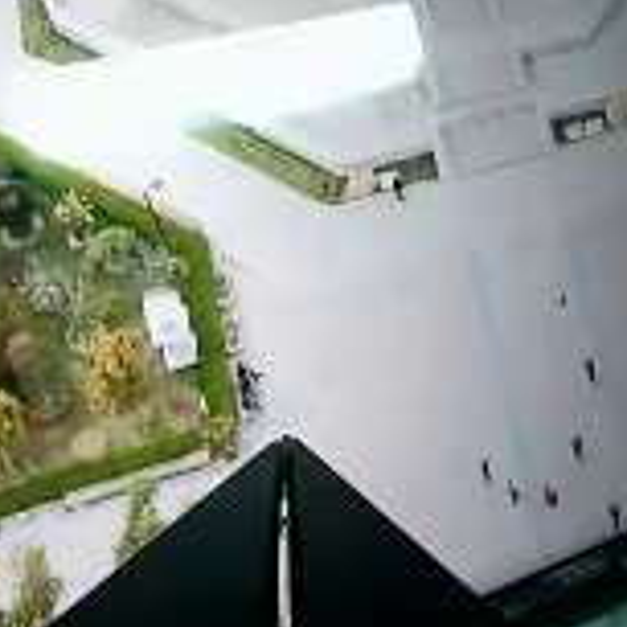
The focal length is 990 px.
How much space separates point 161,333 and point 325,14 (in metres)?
0.168

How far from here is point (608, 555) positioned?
1.684ft

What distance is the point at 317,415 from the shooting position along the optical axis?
0.457 m

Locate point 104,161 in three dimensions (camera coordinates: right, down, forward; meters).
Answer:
(-0.091, -0.066, 0.427)

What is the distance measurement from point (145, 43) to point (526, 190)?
0.201 meters

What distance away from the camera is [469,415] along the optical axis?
48.7cm

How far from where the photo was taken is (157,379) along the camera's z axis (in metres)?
0.432

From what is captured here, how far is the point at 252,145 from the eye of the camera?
1.479 feet

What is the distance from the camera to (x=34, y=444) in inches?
16.24

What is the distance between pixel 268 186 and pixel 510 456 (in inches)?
7.15

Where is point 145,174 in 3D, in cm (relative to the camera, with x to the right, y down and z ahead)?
(-7.4, -6.2, 43.4)

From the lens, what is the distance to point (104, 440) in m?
0.423

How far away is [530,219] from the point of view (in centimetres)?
50.0

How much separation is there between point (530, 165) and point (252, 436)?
0.196 metres

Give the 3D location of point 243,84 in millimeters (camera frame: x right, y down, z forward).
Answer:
(-32, -104, 449)

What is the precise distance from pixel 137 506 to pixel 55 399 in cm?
5.9

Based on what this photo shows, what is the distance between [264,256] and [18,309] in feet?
0.367

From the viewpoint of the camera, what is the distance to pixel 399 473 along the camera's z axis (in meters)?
0.474
